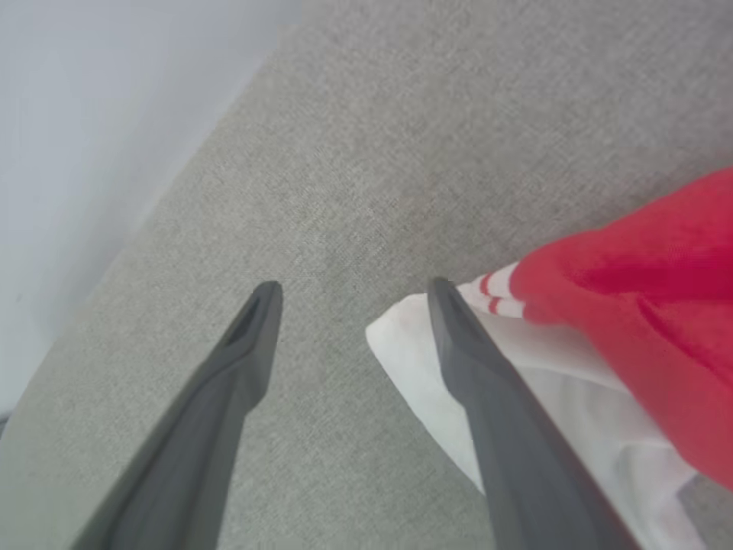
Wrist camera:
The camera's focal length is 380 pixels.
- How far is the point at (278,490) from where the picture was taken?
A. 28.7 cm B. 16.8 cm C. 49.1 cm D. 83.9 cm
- B.
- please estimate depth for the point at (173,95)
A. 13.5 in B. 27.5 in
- A.
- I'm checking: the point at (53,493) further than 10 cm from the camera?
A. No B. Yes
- B.
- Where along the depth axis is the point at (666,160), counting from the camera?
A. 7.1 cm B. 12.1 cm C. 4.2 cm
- B.
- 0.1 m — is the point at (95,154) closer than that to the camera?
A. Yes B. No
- B.
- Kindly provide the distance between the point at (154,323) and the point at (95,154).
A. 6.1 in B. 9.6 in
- B.
